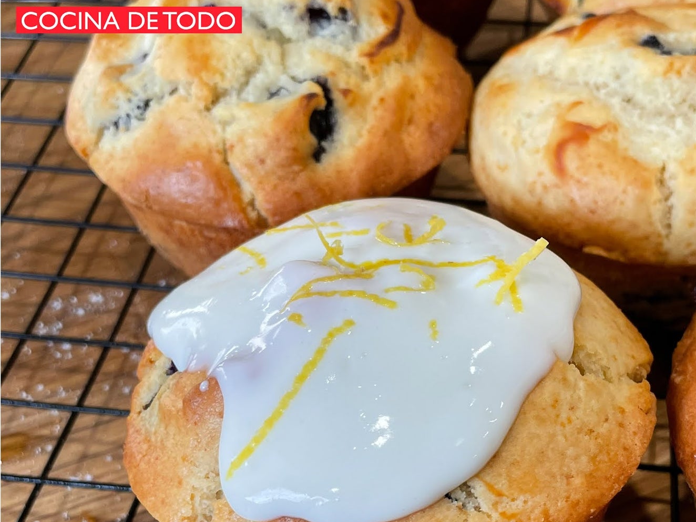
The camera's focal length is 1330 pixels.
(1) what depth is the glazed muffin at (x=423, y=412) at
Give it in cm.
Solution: 20.4 centimetres
